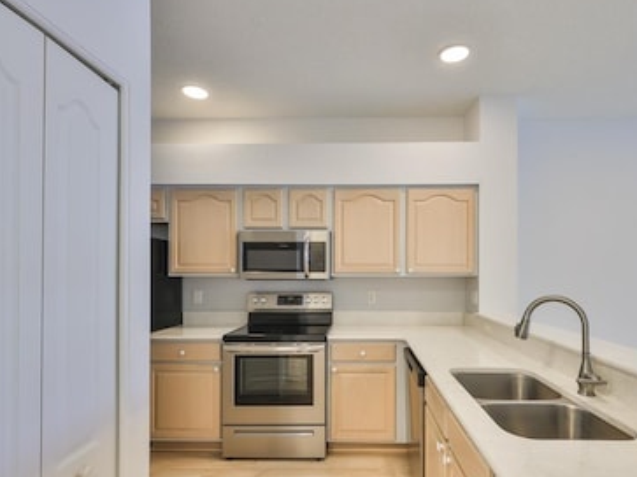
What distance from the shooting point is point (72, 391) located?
120 centimetres

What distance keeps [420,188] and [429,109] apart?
713 mm

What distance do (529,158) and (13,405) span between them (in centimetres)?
387

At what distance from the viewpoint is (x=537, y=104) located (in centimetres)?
326

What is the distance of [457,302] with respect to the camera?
3459 mm

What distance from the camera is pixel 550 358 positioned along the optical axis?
1.87m

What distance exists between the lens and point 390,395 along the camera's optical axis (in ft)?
9.57

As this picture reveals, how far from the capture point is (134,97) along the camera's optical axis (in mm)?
1551

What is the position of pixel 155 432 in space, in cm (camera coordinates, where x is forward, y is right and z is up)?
(302, -118, -143)

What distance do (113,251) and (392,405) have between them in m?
2.25

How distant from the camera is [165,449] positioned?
10.1ft

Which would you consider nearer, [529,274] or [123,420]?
[123,420]

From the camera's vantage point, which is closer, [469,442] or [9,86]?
[9,86]

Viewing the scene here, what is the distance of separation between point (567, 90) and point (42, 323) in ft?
11.4

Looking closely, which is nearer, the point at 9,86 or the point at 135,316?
the point at 9,86

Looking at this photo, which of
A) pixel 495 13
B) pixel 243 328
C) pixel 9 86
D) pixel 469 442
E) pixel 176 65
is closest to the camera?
pixel 9 86

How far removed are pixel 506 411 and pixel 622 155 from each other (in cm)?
318

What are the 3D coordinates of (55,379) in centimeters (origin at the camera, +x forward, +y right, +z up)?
(114, -70, -38)

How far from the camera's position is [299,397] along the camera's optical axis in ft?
9.64

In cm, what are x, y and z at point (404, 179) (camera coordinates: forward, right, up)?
(320, 69, 45)

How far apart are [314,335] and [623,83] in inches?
115

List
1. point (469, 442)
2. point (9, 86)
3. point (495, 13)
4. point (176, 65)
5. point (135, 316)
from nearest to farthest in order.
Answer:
point (9, 86)
point (469, 442)
point (135, 316)
point (495, 13)
point (176, 65)

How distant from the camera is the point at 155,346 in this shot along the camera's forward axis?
3.09 metres
